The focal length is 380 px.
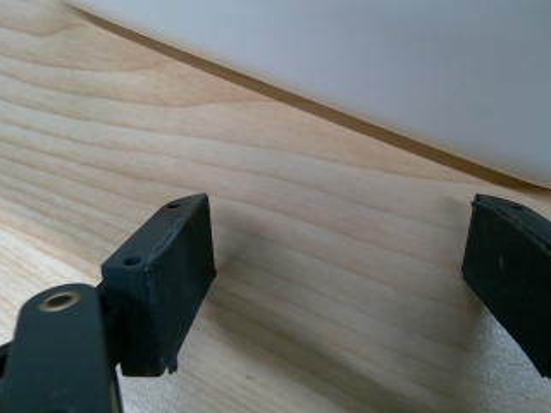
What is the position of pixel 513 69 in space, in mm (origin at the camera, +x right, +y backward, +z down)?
(50, -74, -29)

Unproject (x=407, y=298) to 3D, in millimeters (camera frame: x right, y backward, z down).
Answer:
(36, -98, 25)

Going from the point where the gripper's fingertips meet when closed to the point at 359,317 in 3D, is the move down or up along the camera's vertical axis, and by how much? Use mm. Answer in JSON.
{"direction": "down", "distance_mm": 23}

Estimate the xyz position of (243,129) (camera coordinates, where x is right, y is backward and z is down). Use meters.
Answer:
(-0.011, -0.131, -0.027)

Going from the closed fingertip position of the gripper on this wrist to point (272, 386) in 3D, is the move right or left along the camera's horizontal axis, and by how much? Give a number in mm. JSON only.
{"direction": "left", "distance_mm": 19}

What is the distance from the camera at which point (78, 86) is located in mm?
150

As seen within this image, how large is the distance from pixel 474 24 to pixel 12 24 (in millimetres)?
190

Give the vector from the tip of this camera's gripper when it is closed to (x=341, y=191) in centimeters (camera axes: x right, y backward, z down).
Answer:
(0.2, -0.4, -1.1)

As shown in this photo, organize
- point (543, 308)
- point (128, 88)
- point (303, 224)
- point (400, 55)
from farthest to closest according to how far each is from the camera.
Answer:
point (128, 88), point (303, 224), point (400, 55), point (543, 308)

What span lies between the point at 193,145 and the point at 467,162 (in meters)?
0.09

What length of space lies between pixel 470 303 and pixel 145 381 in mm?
86

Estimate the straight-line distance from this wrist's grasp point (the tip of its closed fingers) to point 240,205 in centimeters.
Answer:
3.1

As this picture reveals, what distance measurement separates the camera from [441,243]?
4.10 inches

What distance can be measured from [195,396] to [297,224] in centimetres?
5.3

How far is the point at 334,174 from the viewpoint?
0.390ft

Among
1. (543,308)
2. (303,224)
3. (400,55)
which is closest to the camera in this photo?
(543,308)

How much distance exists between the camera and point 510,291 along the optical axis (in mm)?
71

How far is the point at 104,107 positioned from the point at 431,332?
134 mm

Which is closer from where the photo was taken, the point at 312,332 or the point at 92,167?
the point at 312,332

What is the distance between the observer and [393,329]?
9.5cm

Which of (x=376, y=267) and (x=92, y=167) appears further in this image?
(x=92, y=167)

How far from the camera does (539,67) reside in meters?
0.07

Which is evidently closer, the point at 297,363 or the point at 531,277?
the point at 531,277

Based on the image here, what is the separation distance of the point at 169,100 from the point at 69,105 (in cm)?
3.8

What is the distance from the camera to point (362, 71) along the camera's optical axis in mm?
96

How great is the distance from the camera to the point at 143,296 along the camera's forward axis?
65 millimetres

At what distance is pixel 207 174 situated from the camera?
0.409 feet
